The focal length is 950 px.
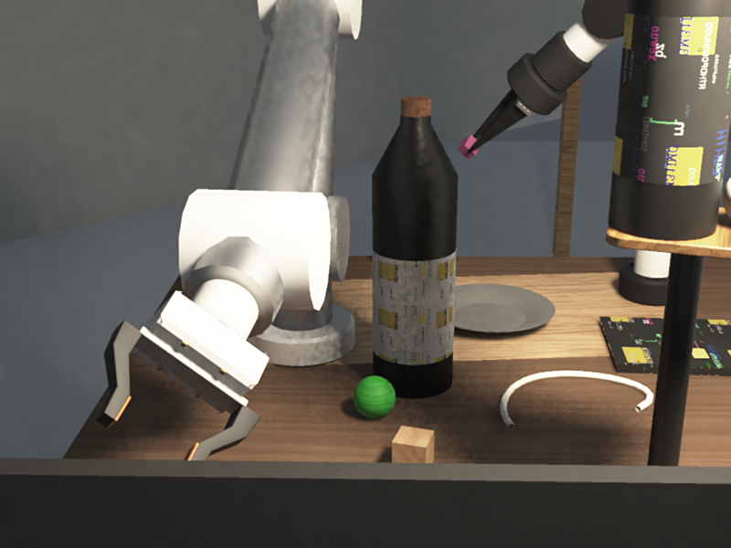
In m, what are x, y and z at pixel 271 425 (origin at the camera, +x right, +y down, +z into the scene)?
(-0.094, 0.152, 0.953)

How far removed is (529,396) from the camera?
1.01m

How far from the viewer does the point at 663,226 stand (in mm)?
653

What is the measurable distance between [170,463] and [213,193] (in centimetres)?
25.0

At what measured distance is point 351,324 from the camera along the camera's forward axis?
110.9 cm

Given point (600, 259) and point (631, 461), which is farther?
point (600, 259)

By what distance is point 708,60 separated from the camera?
0.61 meters

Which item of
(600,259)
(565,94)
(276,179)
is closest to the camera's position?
(276,179)

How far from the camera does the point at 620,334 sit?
1134 mm

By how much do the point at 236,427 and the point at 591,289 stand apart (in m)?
0.76

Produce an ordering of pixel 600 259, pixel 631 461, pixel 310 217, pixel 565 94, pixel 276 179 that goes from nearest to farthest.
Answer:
pixel 310 217 < pixel 276 179 < pixel 631 461 < pixel 565 94 < pixel 600 259

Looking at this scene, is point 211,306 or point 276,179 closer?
point 211,306

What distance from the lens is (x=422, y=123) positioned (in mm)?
933

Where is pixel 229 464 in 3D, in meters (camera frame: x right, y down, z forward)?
(-0.089, 0.124, 0.617)

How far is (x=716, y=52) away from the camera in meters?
0.61

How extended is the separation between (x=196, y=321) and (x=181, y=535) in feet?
0.49

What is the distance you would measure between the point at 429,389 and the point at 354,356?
0.13 metres

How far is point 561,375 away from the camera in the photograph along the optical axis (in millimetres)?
1047

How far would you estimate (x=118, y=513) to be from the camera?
2.017 feet

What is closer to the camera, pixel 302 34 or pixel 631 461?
pixel 631 461

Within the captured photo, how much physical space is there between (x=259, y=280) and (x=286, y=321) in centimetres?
37.0

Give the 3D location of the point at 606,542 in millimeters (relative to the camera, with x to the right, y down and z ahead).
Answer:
(155, 173, 610)

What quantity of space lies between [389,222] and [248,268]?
0.26 meters
